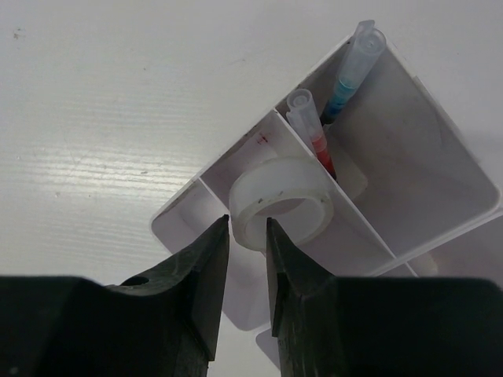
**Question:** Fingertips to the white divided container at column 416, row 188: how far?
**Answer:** 103 millimetres

